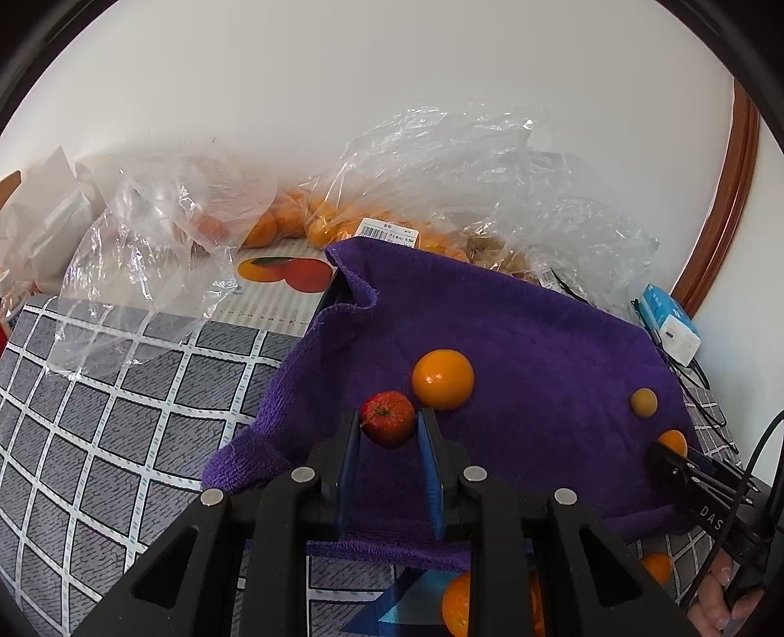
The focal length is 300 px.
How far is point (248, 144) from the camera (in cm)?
28.6
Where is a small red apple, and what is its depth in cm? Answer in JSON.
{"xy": [387, 414], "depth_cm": 11.1}
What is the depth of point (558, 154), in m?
0.29
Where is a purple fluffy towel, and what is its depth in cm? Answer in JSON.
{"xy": [548, 419], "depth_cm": 17.6}
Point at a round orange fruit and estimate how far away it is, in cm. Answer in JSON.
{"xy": [442, 377], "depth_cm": 15.2}
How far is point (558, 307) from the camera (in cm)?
24.6
